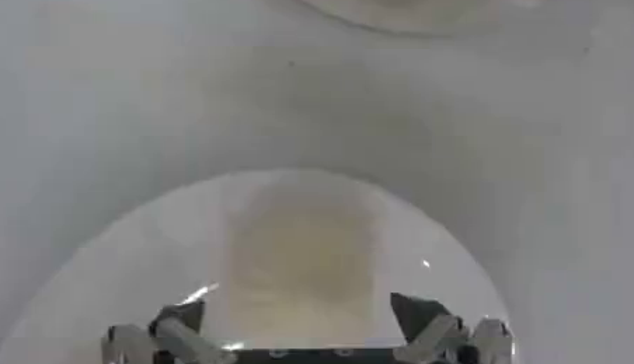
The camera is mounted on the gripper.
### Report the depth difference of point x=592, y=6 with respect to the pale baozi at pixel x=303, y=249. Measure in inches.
~4.2 in.

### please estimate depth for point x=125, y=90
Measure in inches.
~9.6 in.

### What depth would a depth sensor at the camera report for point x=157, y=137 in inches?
~9.8 in.

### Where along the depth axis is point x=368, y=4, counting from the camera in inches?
~11.8 in.

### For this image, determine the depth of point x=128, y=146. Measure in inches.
~9.5 in.

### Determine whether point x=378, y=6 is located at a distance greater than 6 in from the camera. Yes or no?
Yes.

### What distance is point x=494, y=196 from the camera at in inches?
~12.7 in.

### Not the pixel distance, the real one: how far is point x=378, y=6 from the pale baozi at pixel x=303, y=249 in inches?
~6.4 in.

